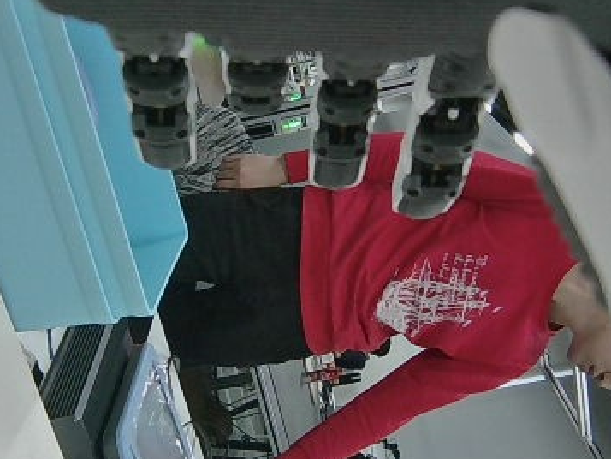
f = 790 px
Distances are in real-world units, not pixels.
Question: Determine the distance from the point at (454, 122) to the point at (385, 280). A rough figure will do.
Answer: The distance separating the point at (454, 122) and the point at (385, 280) is roughly 132 centimeters.

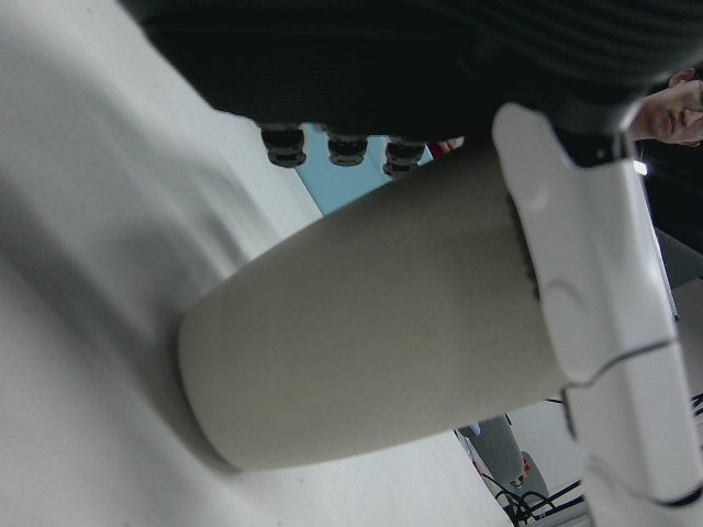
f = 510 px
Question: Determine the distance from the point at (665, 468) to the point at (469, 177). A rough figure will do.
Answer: The distance separating the point at (665, 468) and the point at (469, 177) is roughly 6 centimeters.

